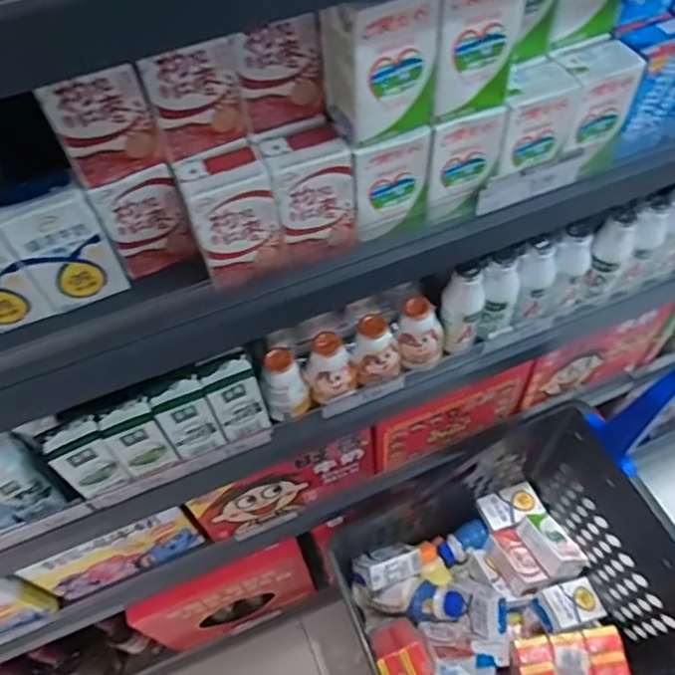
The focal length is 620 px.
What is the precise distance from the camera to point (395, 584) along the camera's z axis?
1033mm

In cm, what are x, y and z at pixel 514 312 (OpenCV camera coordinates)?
(21.8, -3.1, 76.4)

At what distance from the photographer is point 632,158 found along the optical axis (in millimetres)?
601

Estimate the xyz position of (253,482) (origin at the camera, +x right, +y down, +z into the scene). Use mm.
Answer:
(-112, 193, 825)

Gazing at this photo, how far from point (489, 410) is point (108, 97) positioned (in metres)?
0.742

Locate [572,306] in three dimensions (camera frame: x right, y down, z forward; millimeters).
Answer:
(306, -41, 805)

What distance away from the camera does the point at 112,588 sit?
37.09 inches

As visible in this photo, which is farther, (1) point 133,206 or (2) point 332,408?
(2) point 332,408

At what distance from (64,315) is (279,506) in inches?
20.05

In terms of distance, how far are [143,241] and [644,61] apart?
44.0 centimetres

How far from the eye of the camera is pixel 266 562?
1.042 meters

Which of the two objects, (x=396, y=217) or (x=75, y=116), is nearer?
(x=75, y=116)

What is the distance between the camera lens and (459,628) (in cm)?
101.3

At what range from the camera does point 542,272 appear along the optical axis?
28.79 inches

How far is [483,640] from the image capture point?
98.6 centimetres

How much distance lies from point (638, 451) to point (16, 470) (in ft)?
4.060

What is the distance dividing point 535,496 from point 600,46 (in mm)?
801

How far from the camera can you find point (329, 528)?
3.404 feet

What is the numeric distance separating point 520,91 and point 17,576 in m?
0.827

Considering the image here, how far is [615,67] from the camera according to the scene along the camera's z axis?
511 millimetres

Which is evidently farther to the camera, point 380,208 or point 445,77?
point 380,208

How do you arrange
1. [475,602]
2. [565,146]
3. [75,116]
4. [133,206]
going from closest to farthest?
[75,116]
[133,206]
[565,146]
[475,602]

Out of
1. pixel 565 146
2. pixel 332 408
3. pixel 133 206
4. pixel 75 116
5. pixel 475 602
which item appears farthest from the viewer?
pixel 475 602
